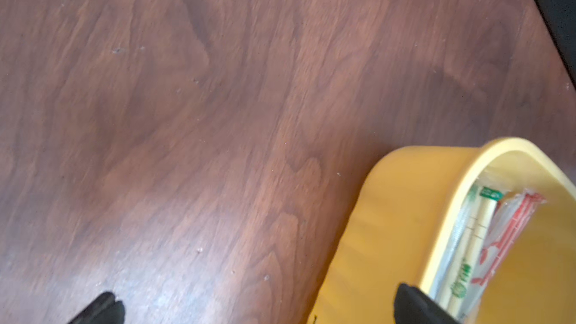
| gripper approach distance the yellow tray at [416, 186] | 57 millimeters |
| side offset from the gripper to the yellow tray | 77 millimeters to the right |
